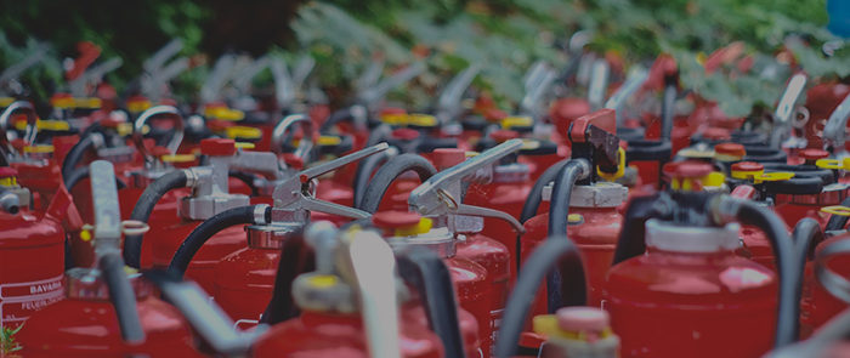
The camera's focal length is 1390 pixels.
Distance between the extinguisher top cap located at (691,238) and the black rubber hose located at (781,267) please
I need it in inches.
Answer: 3.8 in.
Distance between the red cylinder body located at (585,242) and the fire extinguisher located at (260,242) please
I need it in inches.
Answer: 14.2 in.
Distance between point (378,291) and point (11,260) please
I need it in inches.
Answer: 26.1 in.
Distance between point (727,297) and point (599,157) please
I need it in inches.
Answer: 14.3 in.
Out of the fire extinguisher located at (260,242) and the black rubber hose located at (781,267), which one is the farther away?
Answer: The fire extinguisher.
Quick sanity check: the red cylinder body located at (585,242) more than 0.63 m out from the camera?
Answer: Yes.
